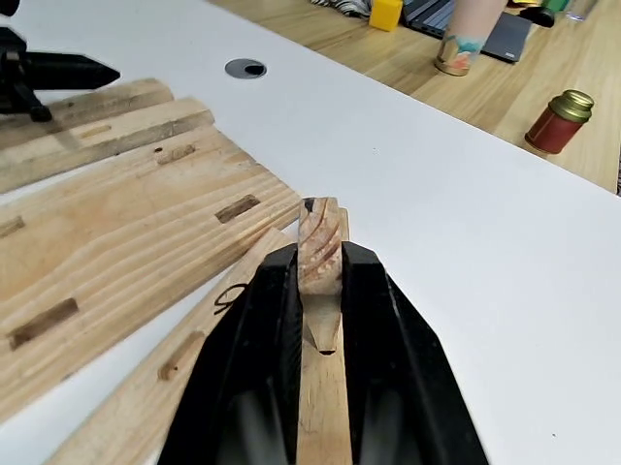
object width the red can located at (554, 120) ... 5.1 centimetres
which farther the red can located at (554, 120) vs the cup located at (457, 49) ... The cup
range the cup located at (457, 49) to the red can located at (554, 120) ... 20.0 centimetres
